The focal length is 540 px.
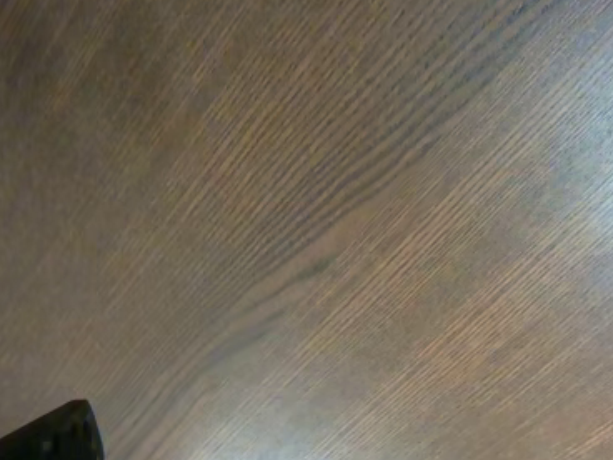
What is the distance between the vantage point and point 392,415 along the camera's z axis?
29.5 cm

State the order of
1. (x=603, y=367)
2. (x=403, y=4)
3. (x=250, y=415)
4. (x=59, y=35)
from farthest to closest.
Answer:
(x=250, y=415) > (x=603, y=367) > (x=59, y=35) > (x=403, y=4)

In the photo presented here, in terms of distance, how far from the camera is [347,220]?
9.89 inches

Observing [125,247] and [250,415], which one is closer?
[125,247]

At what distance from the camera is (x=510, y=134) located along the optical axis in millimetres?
227

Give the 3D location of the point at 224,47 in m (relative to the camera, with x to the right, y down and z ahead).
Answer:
(-0.033, -0.075, 0.226)

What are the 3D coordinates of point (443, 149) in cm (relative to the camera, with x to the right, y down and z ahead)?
(6.1, -3.5, 23.3)

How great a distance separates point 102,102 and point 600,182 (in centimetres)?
22.2

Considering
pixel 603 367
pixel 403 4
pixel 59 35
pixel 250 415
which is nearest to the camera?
pixel 403 4

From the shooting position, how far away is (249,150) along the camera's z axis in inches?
9.57

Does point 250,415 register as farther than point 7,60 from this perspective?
Yes

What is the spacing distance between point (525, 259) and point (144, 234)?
18.2 cm

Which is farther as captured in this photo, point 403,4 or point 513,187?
point 513,187

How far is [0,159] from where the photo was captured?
258mm

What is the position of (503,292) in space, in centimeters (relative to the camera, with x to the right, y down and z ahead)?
(9.7, 3.1, 25.8)

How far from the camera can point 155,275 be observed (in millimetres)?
274

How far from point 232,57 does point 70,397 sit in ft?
0.69

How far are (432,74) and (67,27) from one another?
0.15m

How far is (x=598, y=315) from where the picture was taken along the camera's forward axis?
258 mm

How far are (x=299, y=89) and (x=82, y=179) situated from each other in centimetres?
10.9

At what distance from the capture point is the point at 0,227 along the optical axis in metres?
0.27

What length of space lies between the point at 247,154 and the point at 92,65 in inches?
2.88

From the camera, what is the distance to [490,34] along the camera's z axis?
212 mm
